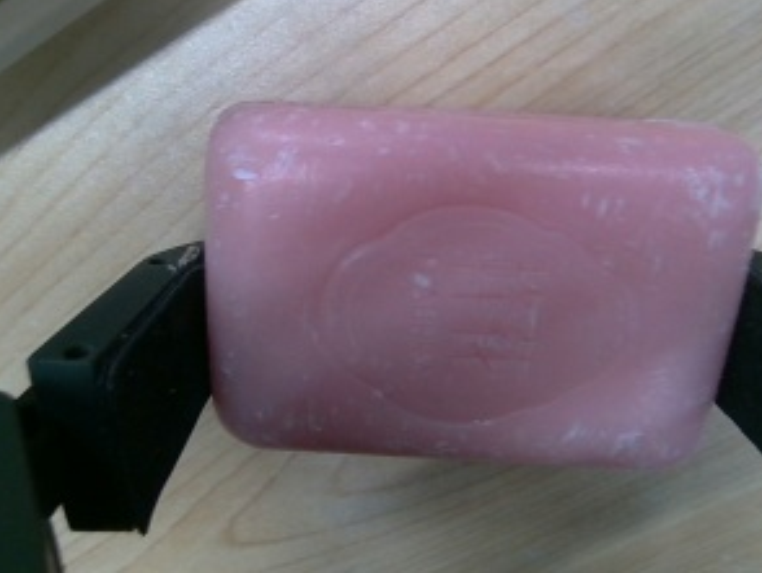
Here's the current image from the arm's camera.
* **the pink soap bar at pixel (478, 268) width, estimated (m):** 0.045
